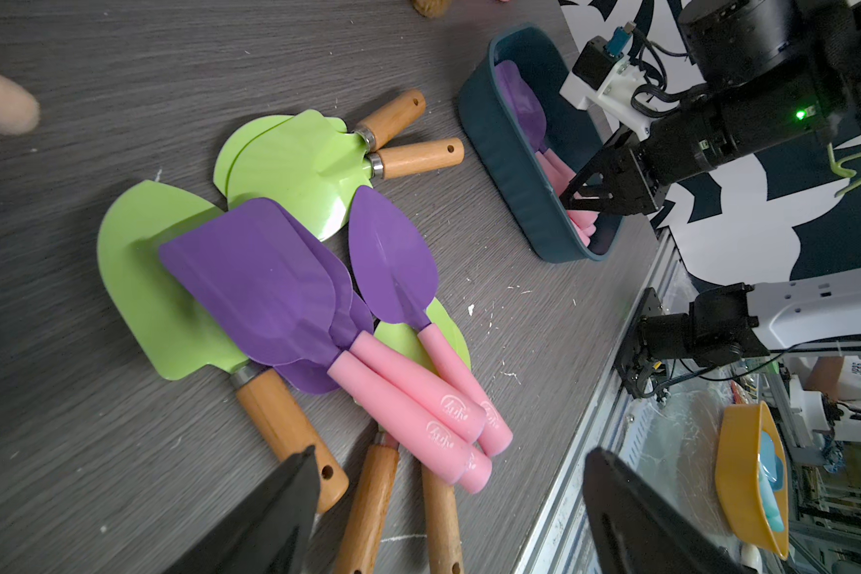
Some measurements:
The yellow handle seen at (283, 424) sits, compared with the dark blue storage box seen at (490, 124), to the left in the photo.
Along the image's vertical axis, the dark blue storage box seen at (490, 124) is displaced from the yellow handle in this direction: up.
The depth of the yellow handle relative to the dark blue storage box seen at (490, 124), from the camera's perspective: closer.
